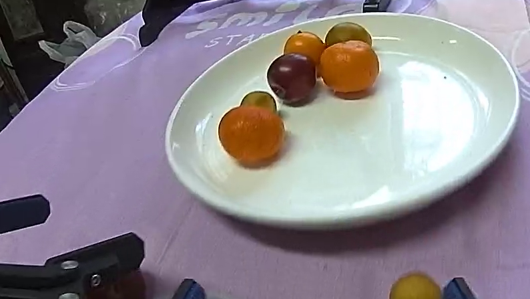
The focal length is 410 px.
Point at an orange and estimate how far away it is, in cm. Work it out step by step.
Location: (347, 65)
Opposite edges: (320, 73), (379, 61)
Span in pixels = sqrt((379 - 320)^2 + (73 - 61)^2) = 60 px
True span: about 4.5 cm
Distance from the camera = focal length * true span / span in pixels = 410 * 4.5 / 60 = 30.8 cm
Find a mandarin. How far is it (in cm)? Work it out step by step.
Location: (250, 132)
Opposite edges: (218, 136), (284, 136)
Span in pixels = 284 - 218 = 66 px
True span: about 4.5 cm
Distance from the camera = focal length * true span / span in pixels = 410 * 4.5 / 66 = 28.0 cm
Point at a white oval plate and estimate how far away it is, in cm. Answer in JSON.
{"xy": [376, 156], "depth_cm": 27.0}
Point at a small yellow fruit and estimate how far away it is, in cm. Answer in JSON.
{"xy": [414, 295], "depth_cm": 17.9}
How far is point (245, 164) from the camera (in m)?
0.284
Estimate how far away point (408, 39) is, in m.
0.353
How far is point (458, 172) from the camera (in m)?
0.204
